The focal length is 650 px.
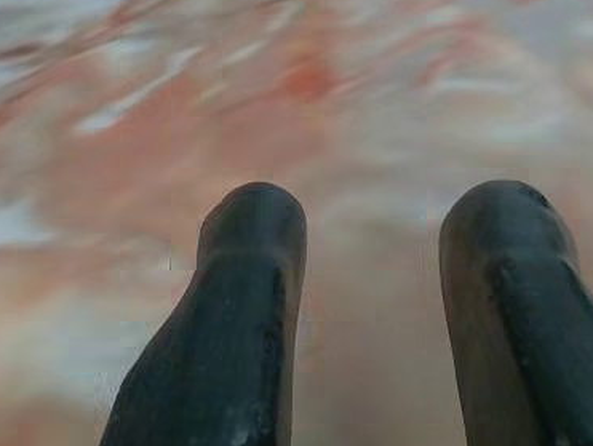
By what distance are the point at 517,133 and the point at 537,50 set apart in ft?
0.21

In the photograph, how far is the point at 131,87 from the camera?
277 mm

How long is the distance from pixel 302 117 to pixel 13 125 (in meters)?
0.12

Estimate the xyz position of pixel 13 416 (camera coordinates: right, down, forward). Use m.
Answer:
(-0.067, 0.046, 0.157)

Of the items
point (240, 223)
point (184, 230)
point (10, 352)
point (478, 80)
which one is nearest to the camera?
point (240, 223)

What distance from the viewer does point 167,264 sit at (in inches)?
7.44

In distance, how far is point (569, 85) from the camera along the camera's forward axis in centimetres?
23.4

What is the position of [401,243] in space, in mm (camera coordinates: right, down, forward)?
(30, 6, 182)

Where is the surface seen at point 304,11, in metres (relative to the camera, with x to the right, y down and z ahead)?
(0.004, -0.104, 0.313)

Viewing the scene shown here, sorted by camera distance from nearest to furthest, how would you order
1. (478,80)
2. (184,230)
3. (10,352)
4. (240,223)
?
1. (240,223)
2. (10,352)
3. (184,230)
4. (478,80)

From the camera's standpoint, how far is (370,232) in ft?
0.61

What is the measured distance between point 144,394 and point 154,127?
19.7 centimetres

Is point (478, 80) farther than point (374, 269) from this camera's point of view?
Yes

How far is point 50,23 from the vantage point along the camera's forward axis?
13.58 inches

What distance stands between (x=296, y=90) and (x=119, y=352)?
0.13 m

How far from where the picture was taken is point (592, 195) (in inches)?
7.32

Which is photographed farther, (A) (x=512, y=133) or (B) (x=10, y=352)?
(A) (x=512, y=133)

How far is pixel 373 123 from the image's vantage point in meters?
0.23

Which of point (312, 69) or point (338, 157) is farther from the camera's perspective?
point (312, 69)

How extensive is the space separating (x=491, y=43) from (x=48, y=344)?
0.20 metres

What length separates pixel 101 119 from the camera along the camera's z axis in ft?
0.85

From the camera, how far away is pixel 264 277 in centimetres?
7.5

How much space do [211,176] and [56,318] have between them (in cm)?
6.8
